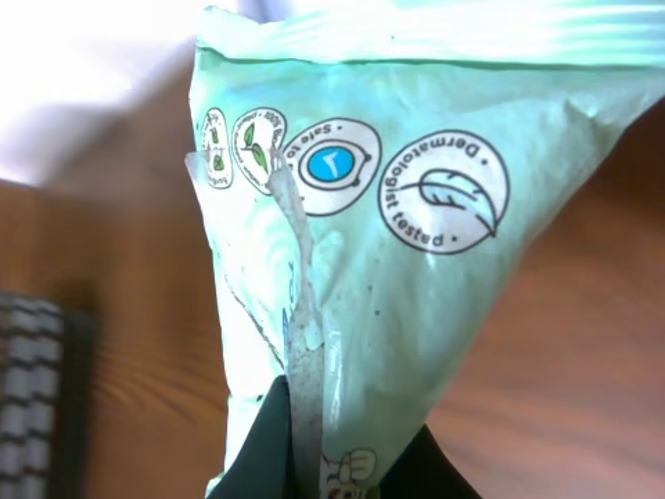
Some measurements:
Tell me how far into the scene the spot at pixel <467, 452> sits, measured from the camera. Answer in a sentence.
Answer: Measured from the camera, the spot at pixel <467, 452> is 21.2 centimeters away.
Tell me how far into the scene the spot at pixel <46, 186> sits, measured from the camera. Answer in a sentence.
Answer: Measured from the camera, the spot at pixel <46, 186> is 77.2 centimeters away.
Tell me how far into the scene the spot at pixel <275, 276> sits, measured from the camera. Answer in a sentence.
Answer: Measured from the camera, the spot at pixel <275, 276> is 9.4 centimeters away.
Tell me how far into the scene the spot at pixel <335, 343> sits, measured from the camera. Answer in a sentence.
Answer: Measured from the camera, the spot at pixel <335, 343> is 7.3 centimeters away.
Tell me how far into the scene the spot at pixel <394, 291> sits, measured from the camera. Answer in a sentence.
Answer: Measured from the camera, the spot at pixel <394, 291> is 7.5 centimeters away.
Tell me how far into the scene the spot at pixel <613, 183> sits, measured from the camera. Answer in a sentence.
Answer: Measured from the camera, the spot at pixel <613, 183> is 18.6 centimeters away.
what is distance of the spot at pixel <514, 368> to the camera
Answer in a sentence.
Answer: The distance from the camera to the spot at pixel <514, 368> comes out to 20.2 centimeters.
